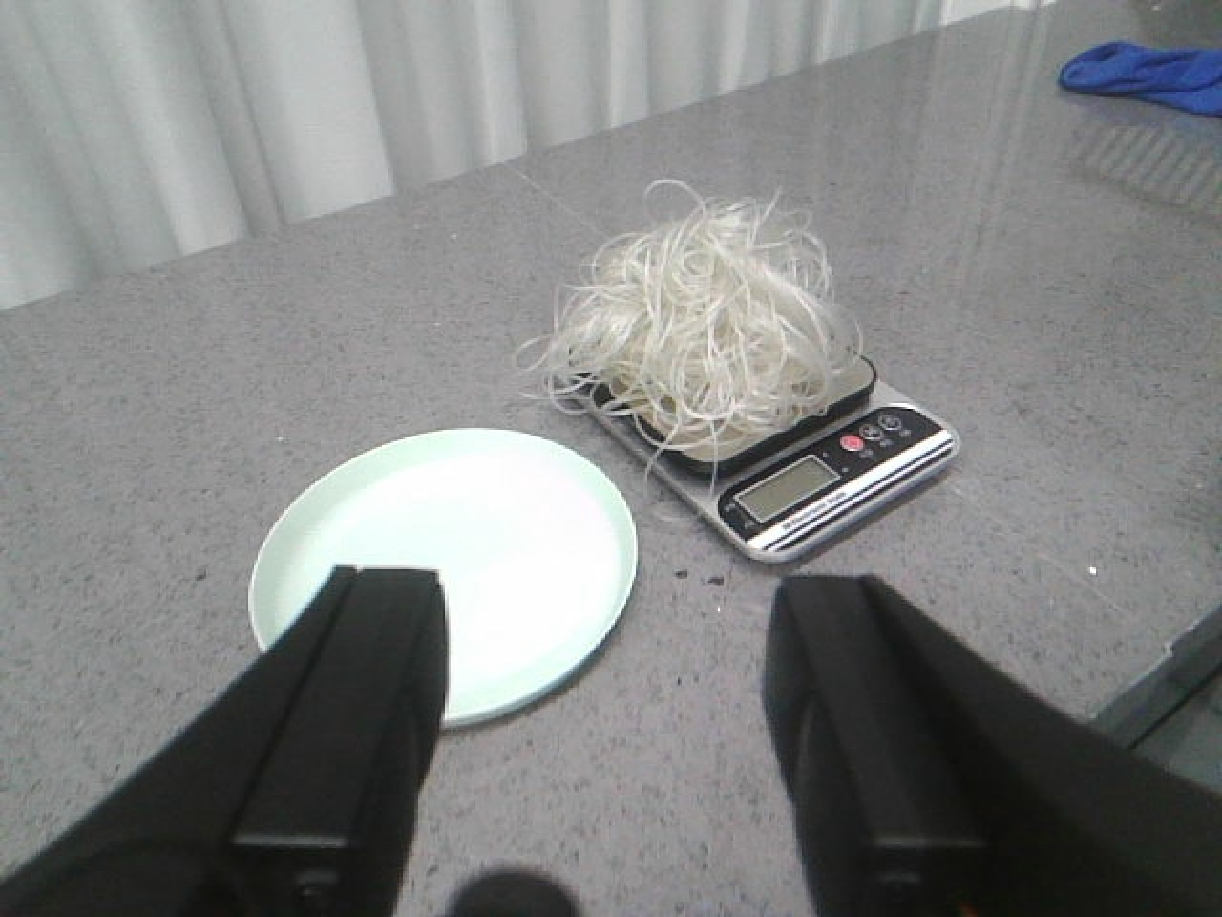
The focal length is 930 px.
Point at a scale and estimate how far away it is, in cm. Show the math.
Position in the image: (783, 491)
Opposite edges: (673, 489), (958, 434)
Apparent size = sqrt((958 - 673)^2 + (489 - 434)^2) = 290 px
Physical size: about 15.8 cm
Depth = focal length * physical size / apparent size = 930 * 15.8 / 290 = 50.7 cm
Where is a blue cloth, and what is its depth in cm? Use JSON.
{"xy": [1180, 77], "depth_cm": 88.8}
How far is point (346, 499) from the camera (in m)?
0.498
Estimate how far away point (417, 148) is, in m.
0.816
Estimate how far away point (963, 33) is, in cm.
104.7
